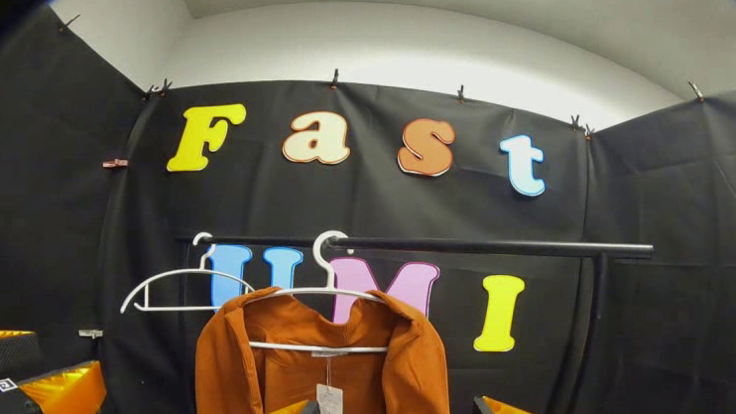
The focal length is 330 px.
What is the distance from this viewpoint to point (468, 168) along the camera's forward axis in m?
1.107

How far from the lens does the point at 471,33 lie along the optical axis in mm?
1527

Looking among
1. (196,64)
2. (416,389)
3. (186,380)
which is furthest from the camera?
(196,64)

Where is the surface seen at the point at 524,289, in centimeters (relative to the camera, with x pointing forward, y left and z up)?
(96.1, -53.6, -30.7)

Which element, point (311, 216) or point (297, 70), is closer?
point (311, 216)

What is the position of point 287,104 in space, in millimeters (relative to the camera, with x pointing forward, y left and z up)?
(1107, 302, 438)

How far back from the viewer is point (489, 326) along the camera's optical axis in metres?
0.914

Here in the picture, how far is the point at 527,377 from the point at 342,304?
732 millimetres

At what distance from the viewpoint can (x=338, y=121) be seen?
1.107 meters

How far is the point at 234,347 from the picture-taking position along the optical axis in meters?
0.345

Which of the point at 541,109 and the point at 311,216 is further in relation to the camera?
the point at 541,109

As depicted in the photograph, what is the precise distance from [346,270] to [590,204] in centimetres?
105.3

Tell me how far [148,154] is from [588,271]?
1.744 m

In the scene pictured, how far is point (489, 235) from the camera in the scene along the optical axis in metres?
1.035

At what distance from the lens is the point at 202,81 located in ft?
3.740

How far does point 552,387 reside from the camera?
864 millimetres

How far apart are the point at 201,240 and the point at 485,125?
1.090 meters

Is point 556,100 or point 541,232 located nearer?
point 541,232

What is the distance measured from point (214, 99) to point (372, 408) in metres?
1.248

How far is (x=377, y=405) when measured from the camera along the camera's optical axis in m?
0.423

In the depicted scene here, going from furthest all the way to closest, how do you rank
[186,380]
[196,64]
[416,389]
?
[196,64] → [186,380] → [416,389]

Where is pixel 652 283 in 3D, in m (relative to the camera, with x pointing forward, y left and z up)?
(0.706, -0.934, -0.236)

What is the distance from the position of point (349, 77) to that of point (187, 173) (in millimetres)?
751
